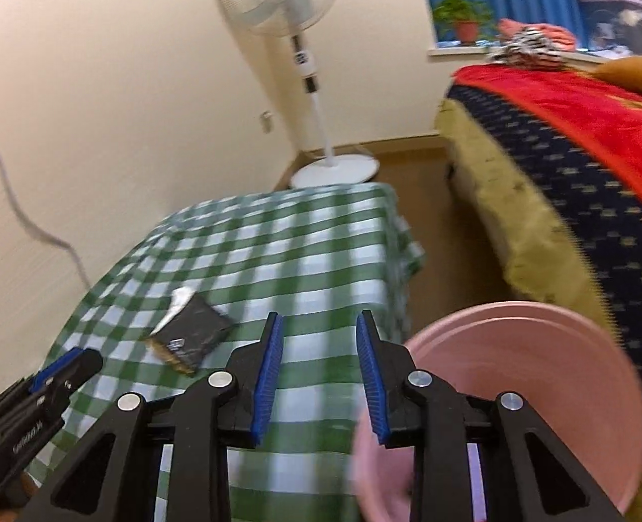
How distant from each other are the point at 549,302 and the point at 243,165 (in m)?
0.986

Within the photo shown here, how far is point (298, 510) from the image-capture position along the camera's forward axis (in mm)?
154

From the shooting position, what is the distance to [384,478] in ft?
0.626

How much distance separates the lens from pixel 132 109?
525 mm

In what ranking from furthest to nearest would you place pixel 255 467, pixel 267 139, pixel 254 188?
1. pixel 267 139
2. pixel 254 188
3. pixel 255 467

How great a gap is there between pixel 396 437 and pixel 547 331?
26.4cm

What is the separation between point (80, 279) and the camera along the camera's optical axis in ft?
1.364

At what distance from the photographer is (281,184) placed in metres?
1.312

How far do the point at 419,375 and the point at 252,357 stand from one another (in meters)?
0.051

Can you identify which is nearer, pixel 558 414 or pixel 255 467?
pixel 255 467

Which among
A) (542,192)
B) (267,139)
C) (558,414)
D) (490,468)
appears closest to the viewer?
(490,468)

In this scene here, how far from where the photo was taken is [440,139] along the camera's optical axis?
54.54 inches

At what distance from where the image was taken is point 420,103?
1.290 metres

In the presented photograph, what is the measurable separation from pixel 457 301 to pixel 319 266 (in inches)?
20.26

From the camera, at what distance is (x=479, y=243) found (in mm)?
855

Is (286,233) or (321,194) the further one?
(321,194)

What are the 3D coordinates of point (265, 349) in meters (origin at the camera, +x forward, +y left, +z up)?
(0.096, 0.018, -0.029)

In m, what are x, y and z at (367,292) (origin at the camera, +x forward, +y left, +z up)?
(0.301, -0.046, -0.031)

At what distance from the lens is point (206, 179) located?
80.9cm

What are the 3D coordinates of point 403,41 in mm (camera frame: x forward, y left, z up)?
(1103, -377, 984)

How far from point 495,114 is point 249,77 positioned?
97.1 centimetres

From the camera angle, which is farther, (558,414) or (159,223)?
(159,223)

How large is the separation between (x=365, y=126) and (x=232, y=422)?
1525mm
